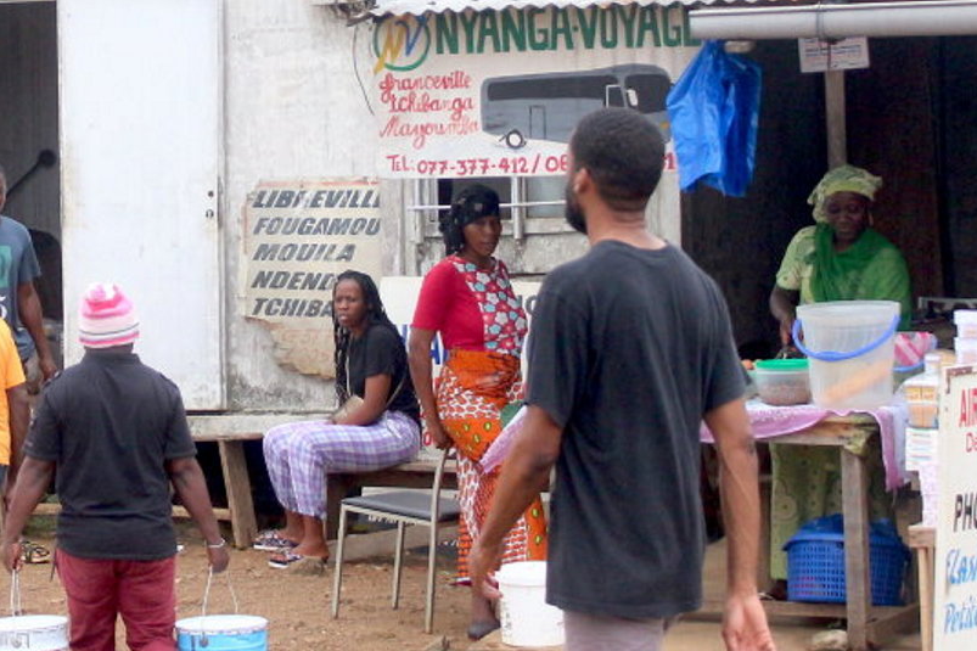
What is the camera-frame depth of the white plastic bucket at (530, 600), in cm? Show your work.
Edge pixels: (530, 560), (530, 650)
Physical span across the view ≈ 28.7 cm
Apparent span = 650 - 560 = 90 px
Focal length ≈ 2300 px
Depth = focal length * physical span / apparent span = 2300 * 28.7 / 90 = 733.4 cm
